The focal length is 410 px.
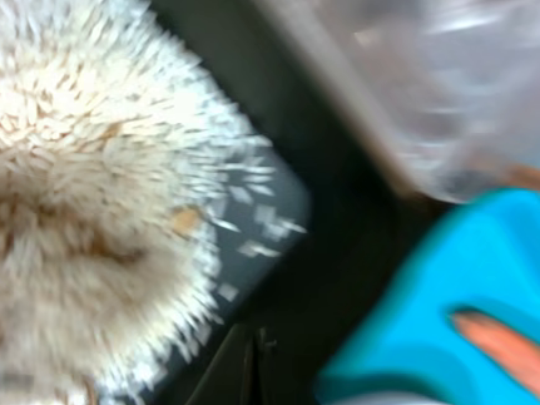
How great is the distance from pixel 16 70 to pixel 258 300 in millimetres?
97

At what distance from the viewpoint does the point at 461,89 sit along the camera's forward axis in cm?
14.5

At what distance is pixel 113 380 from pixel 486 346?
16.3 cm

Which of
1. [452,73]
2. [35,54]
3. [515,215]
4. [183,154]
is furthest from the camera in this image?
[515,215]

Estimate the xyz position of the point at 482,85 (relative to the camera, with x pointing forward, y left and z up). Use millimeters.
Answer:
(148, -76, 42)

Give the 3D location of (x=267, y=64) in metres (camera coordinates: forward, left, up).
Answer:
(0.115, 0.001, 0.039)

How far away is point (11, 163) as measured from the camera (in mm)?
89

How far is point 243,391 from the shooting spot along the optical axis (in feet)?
0.210

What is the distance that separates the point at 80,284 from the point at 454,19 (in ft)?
0.469

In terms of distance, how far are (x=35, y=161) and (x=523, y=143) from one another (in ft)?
0.617

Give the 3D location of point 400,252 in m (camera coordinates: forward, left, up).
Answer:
(0.156, -0.049, -0.019)

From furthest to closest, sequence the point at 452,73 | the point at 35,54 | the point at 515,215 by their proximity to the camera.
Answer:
the point at 515,215 > the point at 452,73 > the point at 35,54

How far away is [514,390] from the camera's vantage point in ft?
0.788

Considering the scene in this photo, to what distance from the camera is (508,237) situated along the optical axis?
192 millimetres

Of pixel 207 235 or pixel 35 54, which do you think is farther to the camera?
pixel 207 235

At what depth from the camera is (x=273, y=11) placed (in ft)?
0.364

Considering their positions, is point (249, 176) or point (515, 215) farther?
point (515, 215)

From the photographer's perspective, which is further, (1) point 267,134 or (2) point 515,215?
(2) point 515,215

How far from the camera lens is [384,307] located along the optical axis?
154mm

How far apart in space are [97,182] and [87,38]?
3.4 centimetres

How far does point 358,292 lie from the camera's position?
0.153 m

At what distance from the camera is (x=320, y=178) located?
0.444 ft
